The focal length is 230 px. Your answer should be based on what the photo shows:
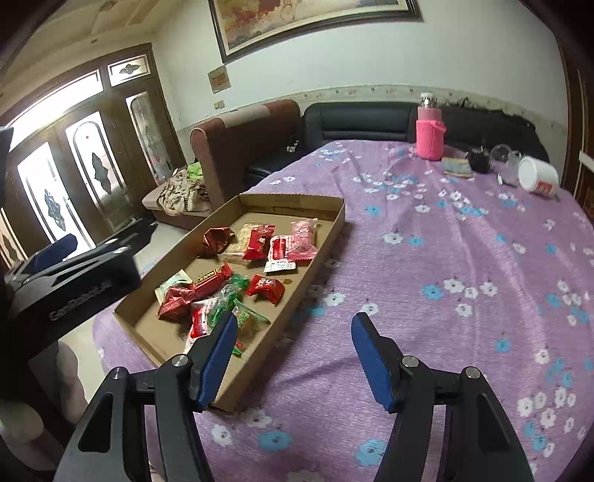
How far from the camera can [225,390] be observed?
0.460 ft

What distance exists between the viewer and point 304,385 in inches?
6.65

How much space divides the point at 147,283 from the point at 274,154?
1.475 m

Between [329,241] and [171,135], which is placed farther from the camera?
[171,135]

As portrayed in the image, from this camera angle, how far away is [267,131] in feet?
4.834

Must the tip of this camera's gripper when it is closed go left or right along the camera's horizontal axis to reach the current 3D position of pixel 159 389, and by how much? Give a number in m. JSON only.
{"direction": "left", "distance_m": 0.046}

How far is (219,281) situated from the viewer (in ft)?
0.865

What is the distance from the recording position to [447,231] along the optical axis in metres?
0.275

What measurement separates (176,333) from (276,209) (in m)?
0.256

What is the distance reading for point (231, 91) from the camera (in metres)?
1.896

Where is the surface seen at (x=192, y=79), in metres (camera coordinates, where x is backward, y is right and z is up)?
(-1.966, -1.236, 2.157)

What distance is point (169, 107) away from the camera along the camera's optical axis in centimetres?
244.2

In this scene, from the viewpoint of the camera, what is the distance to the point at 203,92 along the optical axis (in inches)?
80.69

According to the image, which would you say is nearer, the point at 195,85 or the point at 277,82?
the point at 277,82

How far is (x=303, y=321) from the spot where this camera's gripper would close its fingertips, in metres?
0.096

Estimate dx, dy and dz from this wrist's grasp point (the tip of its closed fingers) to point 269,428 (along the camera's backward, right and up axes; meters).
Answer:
(-0.012, -0.020, -0.100)

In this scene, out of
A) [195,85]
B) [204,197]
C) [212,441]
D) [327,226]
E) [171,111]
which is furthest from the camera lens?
[171,111]

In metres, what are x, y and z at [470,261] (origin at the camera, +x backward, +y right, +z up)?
(-0.226, 0.225, -0.008)

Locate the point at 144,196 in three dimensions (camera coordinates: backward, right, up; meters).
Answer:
(-2.543, -2.032, 0.808)

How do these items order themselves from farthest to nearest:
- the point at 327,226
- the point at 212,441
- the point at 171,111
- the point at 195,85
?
the point at 171,111, the point at 195,85, the point at 327,226, the point at 212,441

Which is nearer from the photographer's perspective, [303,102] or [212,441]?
[212,441]

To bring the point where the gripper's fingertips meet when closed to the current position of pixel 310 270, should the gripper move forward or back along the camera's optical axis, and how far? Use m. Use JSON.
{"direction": "forward", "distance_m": 0.103}

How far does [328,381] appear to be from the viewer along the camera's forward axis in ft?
0.551

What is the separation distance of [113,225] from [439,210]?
3237 millimetres

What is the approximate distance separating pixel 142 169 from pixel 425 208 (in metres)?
3.247

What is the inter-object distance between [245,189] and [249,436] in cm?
153.4

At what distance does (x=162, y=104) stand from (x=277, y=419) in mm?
3638
